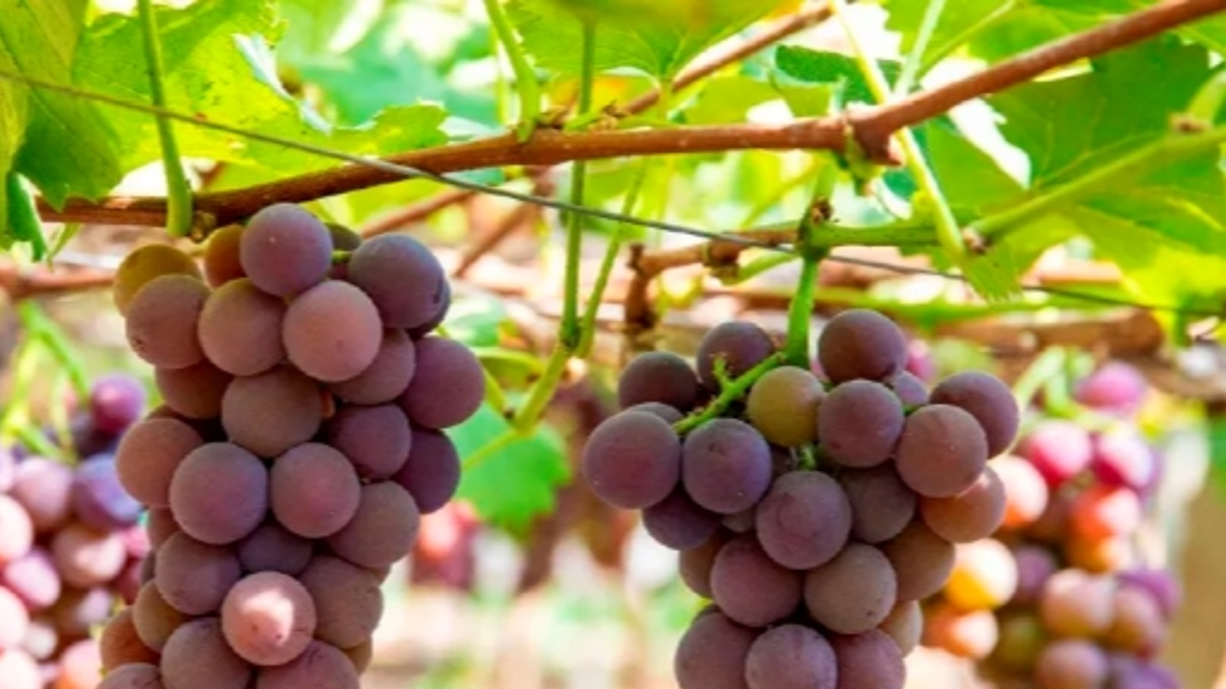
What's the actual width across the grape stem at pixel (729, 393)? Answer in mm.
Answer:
4 mm
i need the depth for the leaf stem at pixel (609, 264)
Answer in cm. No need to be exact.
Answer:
65 cm
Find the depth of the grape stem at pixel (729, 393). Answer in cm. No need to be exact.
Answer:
59 cm
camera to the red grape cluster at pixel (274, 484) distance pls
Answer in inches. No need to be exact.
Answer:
22 in
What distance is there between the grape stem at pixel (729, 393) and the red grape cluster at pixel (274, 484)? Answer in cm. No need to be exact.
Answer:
11 cm
